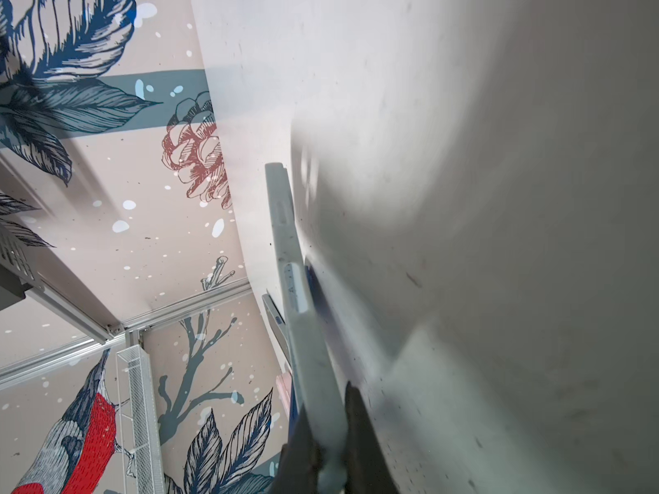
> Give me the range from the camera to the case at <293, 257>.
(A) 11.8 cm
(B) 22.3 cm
A
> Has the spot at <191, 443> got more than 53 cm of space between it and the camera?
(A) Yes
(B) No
A
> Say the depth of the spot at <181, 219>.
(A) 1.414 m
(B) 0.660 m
B
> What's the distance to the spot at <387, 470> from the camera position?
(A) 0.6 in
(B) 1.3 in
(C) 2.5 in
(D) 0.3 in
C
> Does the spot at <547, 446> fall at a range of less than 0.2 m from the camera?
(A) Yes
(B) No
A
